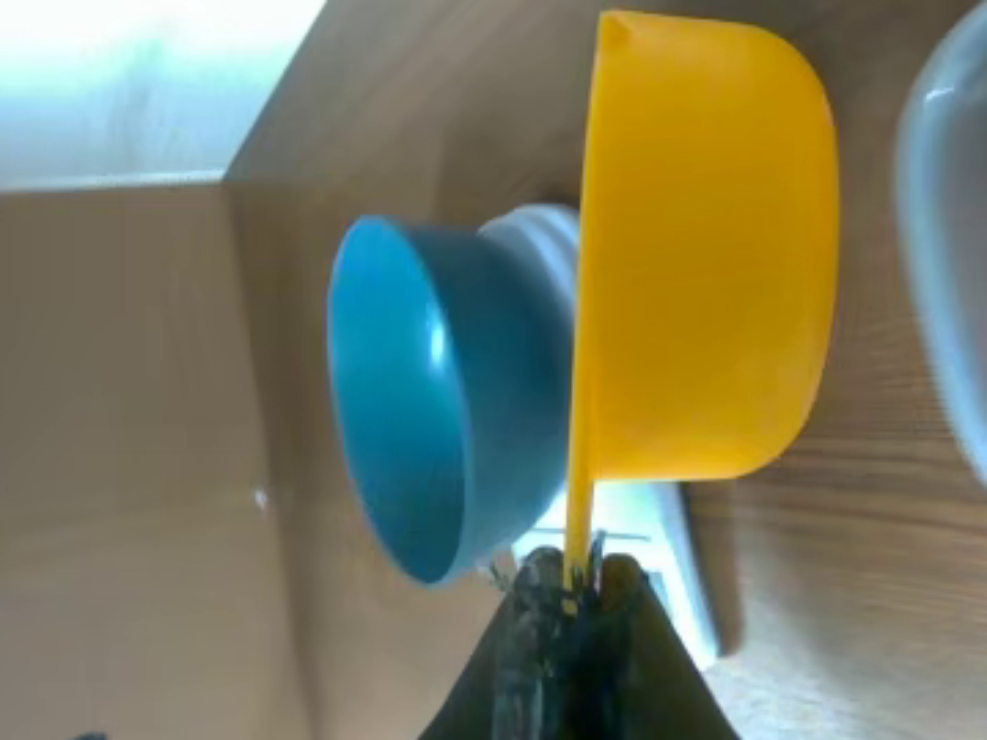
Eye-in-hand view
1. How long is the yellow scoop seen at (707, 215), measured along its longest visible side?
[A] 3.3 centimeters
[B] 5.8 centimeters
B
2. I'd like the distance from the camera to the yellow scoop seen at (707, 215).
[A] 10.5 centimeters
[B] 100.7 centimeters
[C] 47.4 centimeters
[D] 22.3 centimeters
A
